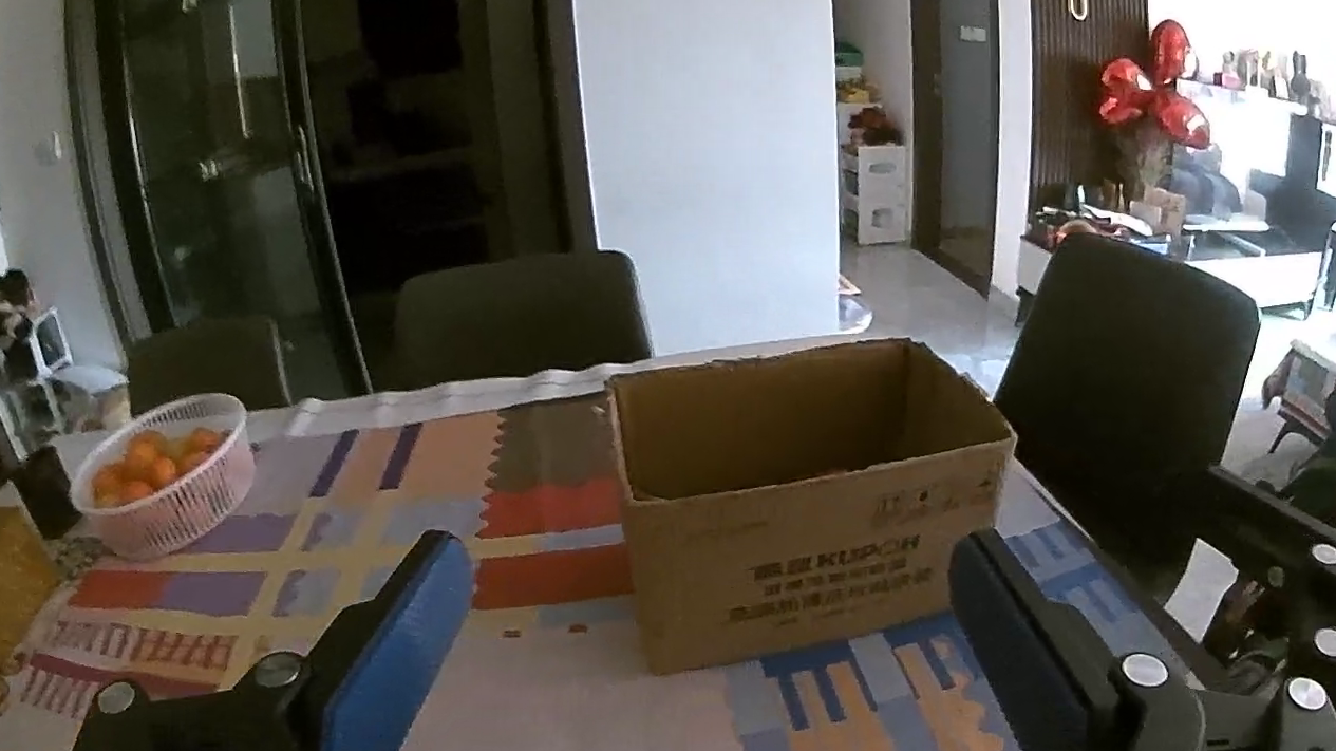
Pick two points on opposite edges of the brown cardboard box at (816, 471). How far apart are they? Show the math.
Physical size ≈ 20.2 cm
Opposite edges: (800, 352), (840, 637)
Size in pixels = √((840 - 800)² + (637 - 352)²) = 288 px
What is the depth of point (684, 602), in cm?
35.9
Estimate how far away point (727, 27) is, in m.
1.350
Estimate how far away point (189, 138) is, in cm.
132.1
